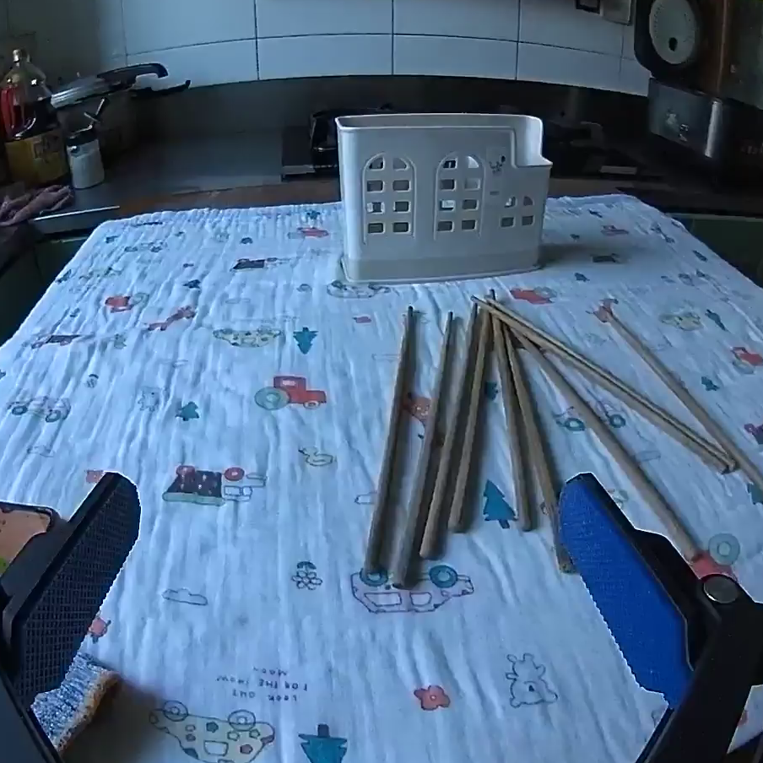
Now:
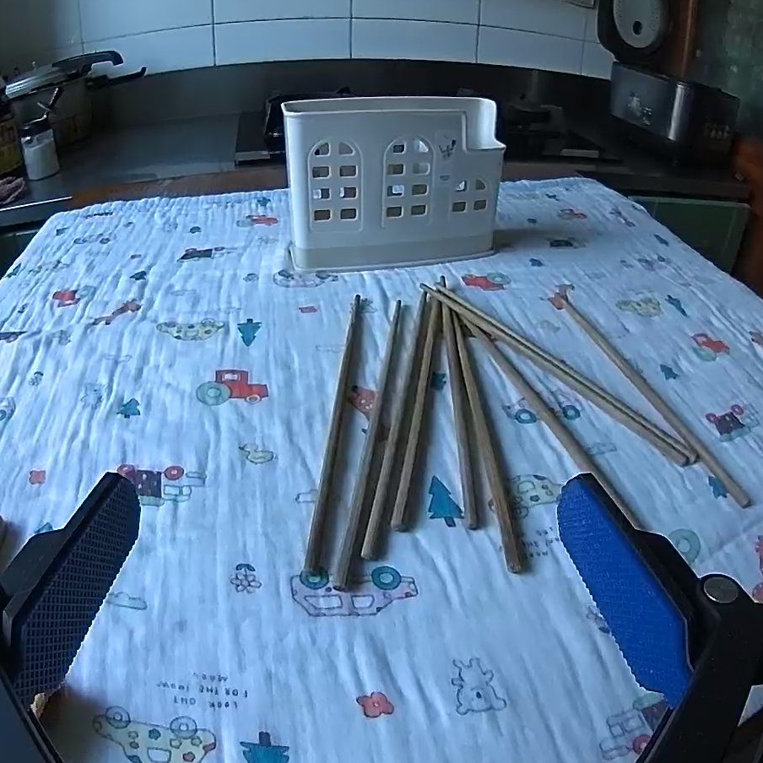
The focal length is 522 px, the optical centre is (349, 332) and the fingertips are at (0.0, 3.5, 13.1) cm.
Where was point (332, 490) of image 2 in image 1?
[390, 492]
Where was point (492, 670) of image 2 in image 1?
[544, 665]
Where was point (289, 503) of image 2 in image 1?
[349, 504]
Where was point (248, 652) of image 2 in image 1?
[309, 648]
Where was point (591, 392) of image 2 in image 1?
[636, 402]
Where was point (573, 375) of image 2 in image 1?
[619, 385]
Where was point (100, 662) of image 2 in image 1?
[160, 658]
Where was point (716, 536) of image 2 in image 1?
[754, 541]
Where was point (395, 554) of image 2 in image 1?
[452, 554]
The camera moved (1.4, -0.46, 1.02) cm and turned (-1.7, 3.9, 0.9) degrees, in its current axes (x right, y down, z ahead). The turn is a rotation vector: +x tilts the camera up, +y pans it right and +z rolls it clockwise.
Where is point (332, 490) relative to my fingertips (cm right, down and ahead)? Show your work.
Same point in image 1: (390, 492)
Lens distortion: too large to triangulate
Depth ≈ 26.1 cm
Right of the camera ≈ -0.9 cm
Down from the camera ≈ 8.2 cm
From the fingertips = (right, down, depth) − fingertips = (-0.9, 8.2, 26.1) − (0.0, 3.5, 13.1) = (-0.9, 4.7, 13.0) cm
Between the fingers? no
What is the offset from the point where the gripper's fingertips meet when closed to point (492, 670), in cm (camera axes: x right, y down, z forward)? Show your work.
Same point in image 1: (544, 665)
Lens distortion: too large to triangulate
Depth ≈ 17.7 cm
Right of the camera ≈ 5.9 cm
Down from the camera ≈ 14.0 cm
From the fingertips = (right, down, depth) − fingertips = (5.9, 14.0, 17.7) − (0.0, 3.5, 13.1) = (5.9, 10.5, 4.6) cm
Between the fingers? no
